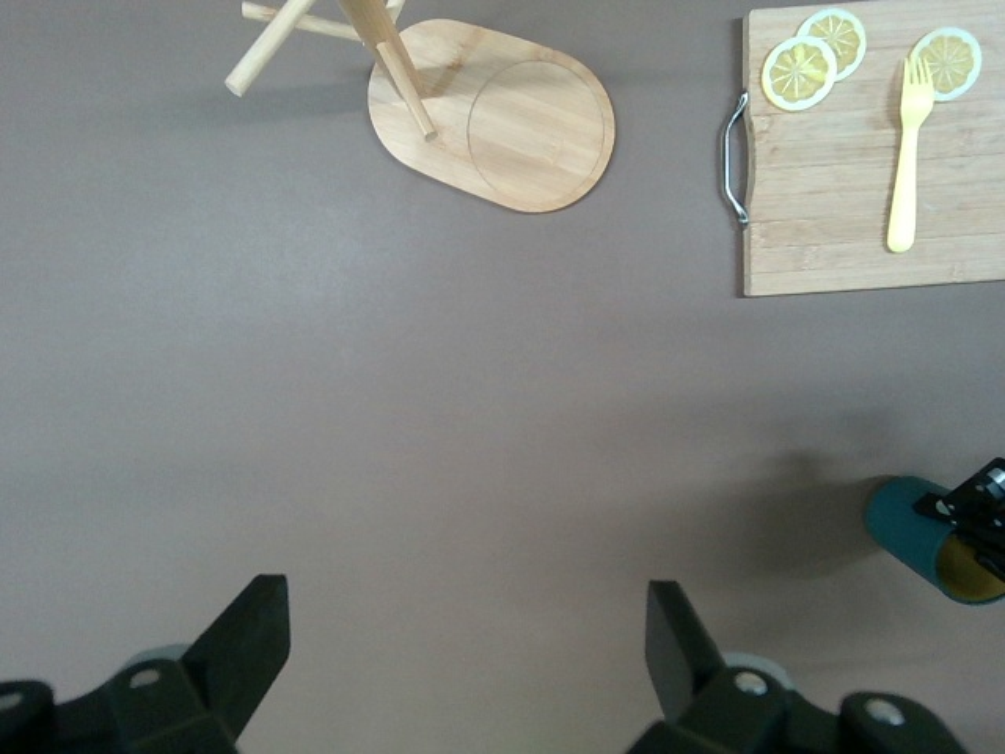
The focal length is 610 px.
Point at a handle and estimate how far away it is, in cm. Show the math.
Location: (905, 187)
Edge pixels: (899, 252), (909, 128)
Apparent size = √((909 - 899)² + (252 - 128)²) = 124 px
True size ≈ 10.3 cm
Distance = focal length × true size / apparent size = 610 × 10.3 / 124 = 50.7 cm
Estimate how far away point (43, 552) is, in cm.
60.9
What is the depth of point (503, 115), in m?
0.527
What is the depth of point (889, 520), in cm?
53.7
